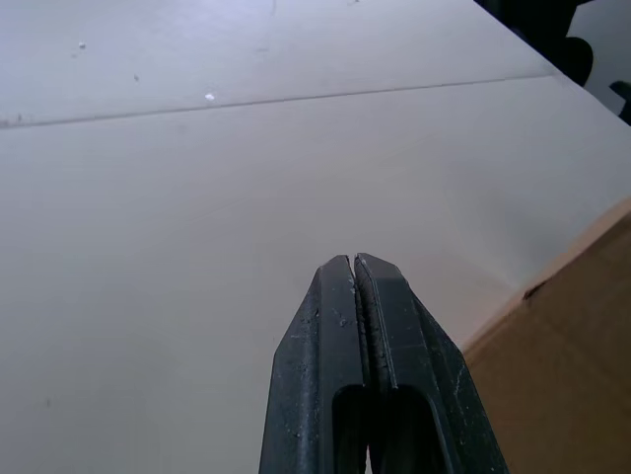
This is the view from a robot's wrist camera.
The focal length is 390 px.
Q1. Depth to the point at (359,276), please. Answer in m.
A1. 0.081

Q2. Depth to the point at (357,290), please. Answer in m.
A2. 0.078

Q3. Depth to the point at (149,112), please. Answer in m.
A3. 0.228

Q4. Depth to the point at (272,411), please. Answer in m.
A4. 0.058

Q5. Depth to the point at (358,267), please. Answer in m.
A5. 0.085

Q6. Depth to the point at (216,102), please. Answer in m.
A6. 0.247

